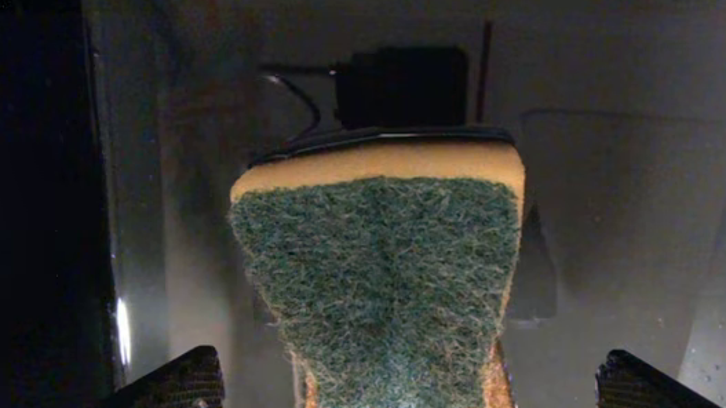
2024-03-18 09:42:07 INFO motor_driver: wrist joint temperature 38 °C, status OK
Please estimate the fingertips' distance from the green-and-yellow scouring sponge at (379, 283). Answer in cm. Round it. 3
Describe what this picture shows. A sponge with a rough green scouring side and a tan edge is seen close up against a dark, shiny surface, with black gripper tips at the lower corners.
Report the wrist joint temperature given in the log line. 38 °C
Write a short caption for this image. A green scouring sponge between a gripper's dark fingertips.
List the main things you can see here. scouring sponge, gripper fingertips, dark glossy surface
